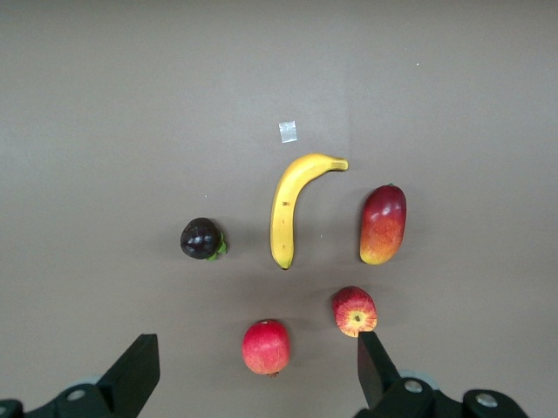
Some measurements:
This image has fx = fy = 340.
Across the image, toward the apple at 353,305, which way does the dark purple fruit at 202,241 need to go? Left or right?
Right
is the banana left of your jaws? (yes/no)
No
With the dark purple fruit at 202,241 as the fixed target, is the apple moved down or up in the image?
Up
